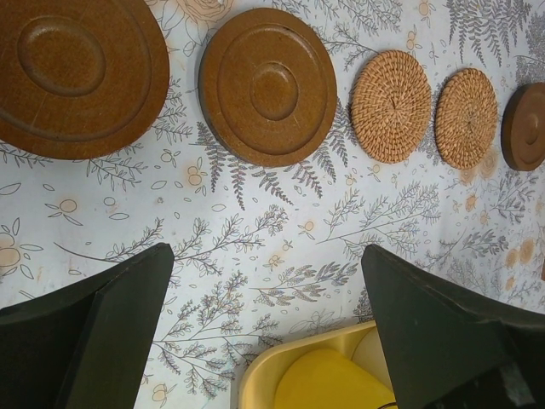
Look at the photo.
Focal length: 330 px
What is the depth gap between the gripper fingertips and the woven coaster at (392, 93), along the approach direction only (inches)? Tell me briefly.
7 in or so.
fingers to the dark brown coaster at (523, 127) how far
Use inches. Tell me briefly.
It's 16 in.
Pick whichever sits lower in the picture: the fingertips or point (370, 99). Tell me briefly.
The fingertips are lower in the picture.
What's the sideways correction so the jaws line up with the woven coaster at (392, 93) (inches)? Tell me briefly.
From here, 4 in to the right.
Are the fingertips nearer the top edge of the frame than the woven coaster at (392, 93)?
No.
